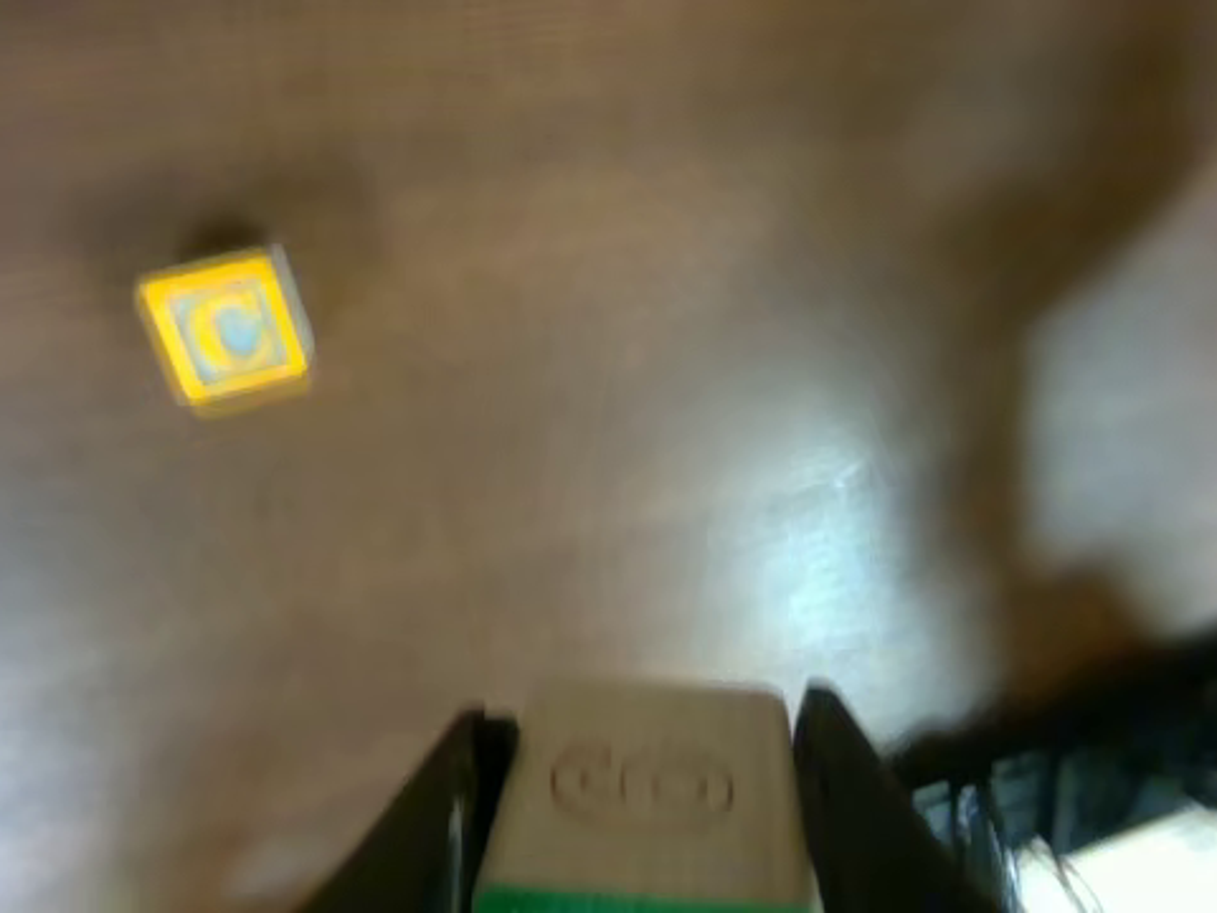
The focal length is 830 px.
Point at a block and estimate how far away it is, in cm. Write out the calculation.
Pixel: (224, 315)
Edge pixels: (157, 351), (299, 311)
Span in pixels = sqrt((299 - 157)^2 + (351 - 311)^2) = 148 px
Physical span ≈ 3.4 cm
Distance from the camera = focal length * physical span / span in pixels = 830 * 3.4 / 148 = 19.1 cm
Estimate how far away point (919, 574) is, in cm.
32.9
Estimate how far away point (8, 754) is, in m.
0.25
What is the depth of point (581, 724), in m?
0.09
